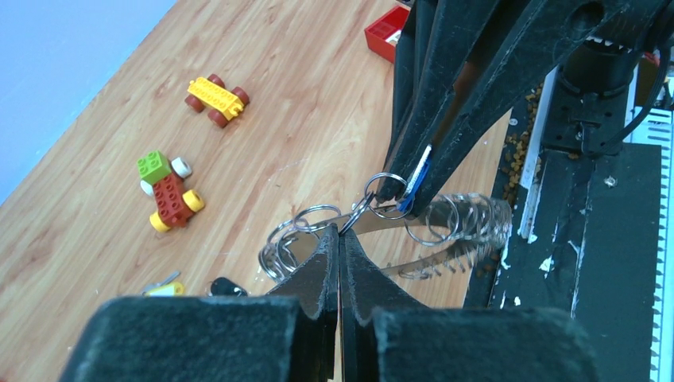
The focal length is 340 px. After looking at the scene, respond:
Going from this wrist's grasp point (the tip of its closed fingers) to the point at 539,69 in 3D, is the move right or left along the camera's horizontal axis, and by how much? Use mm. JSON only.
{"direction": "right", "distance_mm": 58}

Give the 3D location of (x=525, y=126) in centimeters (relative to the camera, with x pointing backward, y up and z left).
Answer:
(-38.9, 7.7, -20.8)

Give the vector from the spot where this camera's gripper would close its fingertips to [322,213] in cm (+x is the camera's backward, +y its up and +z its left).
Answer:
(-24.1, -0.5, 2.2)

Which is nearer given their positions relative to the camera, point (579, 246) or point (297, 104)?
point (579, 246)

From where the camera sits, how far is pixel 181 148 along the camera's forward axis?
504mm

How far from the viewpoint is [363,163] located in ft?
1.35

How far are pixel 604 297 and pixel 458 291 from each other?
11.7cm

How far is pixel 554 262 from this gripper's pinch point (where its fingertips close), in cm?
25.4

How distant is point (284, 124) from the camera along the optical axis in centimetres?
47.4

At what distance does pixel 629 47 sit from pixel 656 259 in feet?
0.60

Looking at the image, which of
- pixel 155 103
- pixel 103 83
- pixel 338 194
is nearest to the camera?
pixel 338 194

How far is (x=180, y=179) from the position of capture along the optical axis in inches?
18.07

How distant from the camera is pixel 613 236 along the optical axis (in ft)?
1.00

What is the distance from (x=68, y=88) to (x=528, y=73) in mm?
750

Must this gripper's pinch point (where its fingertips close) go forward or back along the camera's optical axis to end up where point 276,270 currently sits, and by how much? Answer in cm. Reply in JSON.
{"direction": "forward", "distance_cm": 2.1}

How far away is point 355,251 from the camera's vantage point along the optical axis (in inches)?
4.37

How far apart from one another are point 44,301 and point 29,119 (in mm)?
323

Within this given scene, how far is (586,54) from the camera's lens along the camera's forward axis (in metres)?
0.34

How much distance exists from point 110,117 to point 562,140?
67.8 cm

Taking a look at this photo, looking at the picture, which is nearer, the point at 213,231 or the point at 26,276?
the point at 213,231

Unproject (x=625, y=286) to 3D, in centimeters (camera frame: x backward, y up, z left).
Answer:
(-28.4, -7.7, -23.5)

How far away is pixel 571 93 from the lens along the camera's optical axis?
1.238ft

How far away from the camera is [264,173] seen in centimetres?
44.1

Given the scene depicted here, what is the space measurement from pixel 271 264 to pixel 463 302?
215mm

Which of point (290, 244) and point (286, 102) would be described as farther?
point (286, 102)

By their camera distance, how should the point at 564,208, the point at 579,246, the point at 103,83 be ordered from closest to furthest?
the point at 579,246, the point at 564,208, the point at 103,83

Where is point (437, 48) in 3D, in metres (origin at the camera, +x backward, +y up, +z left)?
(-0.101, 0.043, -0.028)
